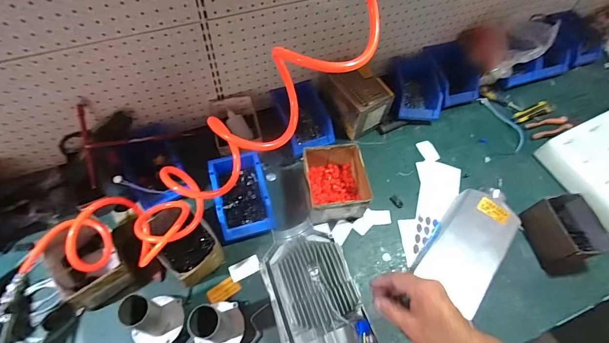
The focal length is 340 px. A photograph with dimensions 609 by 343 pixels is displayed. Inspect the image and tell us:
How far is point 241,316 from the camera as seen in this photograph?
0.66m

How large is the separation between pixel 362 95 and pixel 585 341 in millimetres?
2371

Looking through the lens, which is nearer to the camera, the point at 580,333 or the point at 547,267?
the point at 547,267

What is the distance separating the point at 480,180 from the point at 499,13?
47.9cm

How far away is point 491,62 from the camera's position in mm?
994

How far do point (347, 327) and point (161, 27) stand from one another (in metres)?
0.62

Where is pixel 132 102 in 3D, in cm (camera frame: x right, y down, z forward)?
(-38.2, -15.3, 75.7)

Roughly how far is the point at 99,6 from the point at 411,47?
2.479ft

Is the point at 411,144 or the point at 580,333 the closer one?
the point at 411,144

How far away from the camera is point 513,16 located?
1004 millimetres

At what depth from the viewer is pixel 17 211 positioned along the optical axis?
0.73 m

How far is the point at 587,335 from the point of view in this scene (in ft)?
6.84

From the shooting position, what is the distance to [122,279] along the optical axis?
26.27 inches

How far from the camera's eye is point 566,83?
1.06m

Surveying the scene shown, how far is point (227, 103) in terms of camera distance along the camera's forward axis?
852 mm

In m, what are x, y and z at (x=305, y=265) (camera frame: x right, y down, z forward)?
(0.001, 0.156, 0.566)

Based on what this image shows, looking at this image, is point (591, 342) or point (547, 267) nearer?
point (547, 267)

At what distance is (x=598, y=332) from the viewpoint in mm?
2037

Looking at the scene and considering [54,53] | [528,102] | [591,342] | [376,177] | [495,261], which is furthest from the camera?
[591,342]

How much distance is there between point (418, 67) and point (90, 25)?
2.688ft

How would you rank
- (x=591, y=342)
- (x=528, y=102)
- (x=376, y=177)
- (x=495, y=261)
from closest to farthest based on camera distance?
1. (x=495, y=261)
2. (x=376, y=177)
3. (x=528, y=102)
4. (x=591, y=342)

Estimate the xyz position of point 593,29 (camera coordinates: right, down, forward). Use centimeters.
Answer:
(89.9, -44.1, 105.8)

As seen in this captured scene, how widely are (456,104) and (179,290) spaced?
87.3 centimetres
